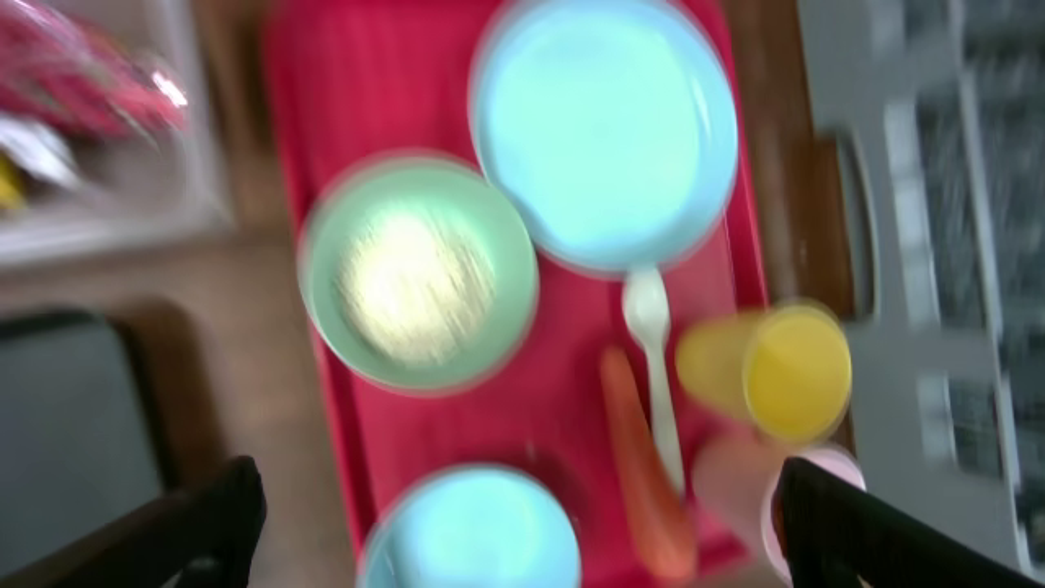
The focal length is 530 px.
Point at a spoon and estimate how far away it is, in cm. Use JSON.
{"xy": [647, 312], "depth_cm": 35.1}
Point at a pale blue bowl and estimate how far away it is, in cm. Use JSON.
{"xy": [477, 531], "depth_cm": 32.4}
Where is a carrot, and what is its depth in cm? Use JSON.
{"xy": [655, 508], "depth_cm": 32.9}
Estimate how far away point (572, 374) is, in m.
0.35
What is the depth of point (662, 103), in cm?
36.4
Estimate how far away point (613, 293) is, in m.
0.35
